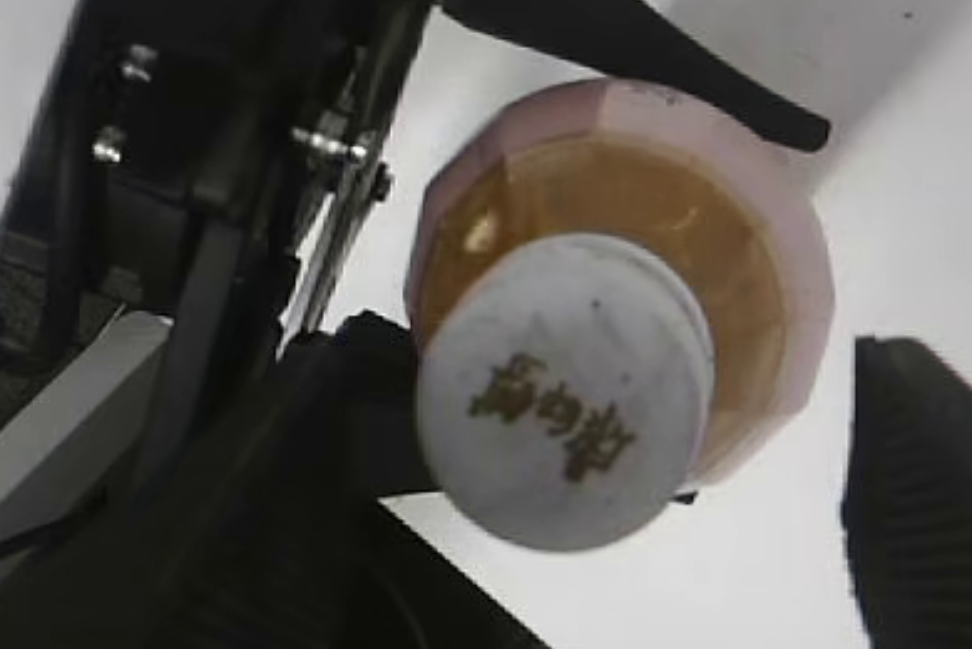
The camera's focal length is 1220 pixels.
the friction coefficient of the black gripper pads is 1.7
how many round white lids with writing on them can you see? just one
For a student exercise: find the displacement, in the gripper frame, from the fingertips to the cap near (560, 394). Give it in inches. left 0.2, then up 0.3, then back 0.1
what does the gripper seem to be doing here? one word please grasping
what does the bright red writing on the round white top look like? the writing on the white top isn't red, it's a brownish gold.
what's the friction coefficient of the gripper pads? the gripper pads have a friction coefficient of 1.7.
